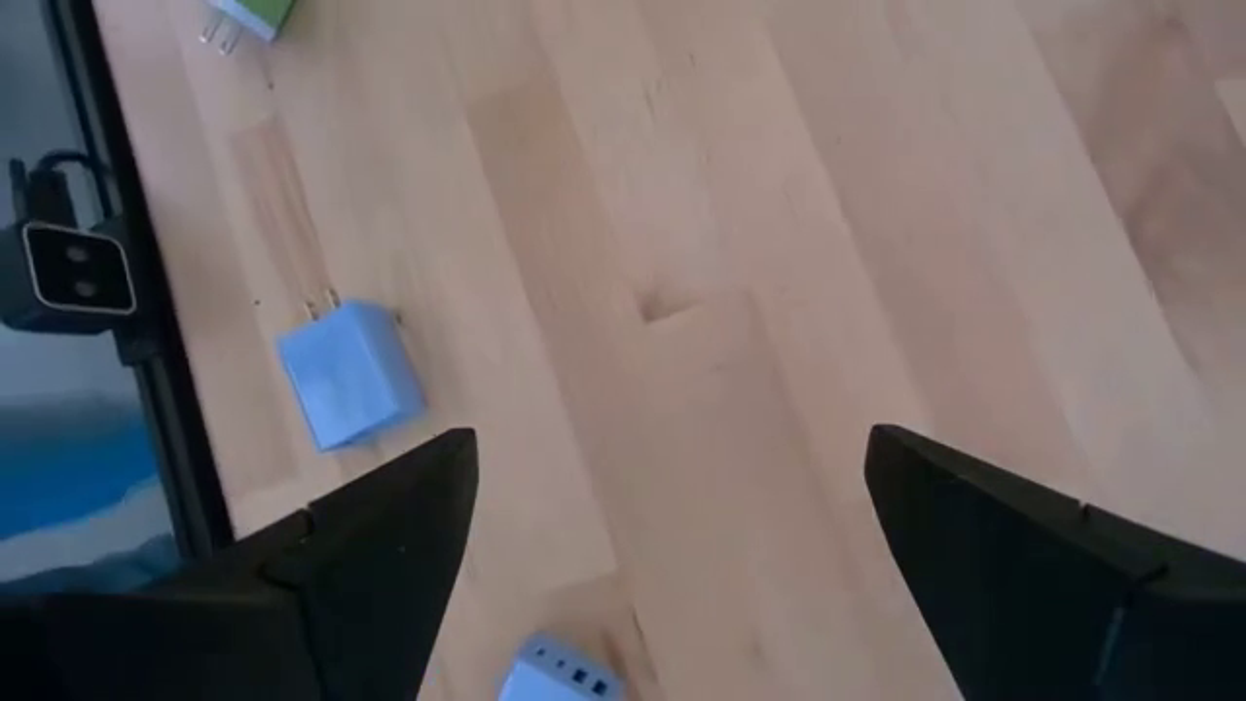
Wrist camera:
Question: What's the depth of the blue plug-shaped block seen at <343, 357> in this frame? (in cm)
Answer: Around 27.8 centimeters

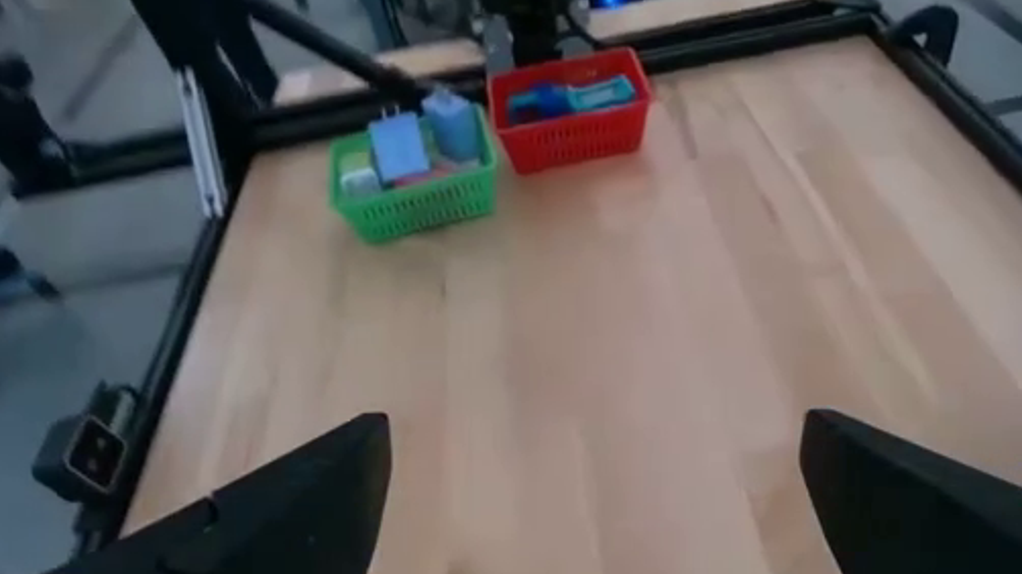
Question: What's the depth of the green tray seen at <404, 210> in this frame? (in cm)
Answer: Around 59.8 centimeters

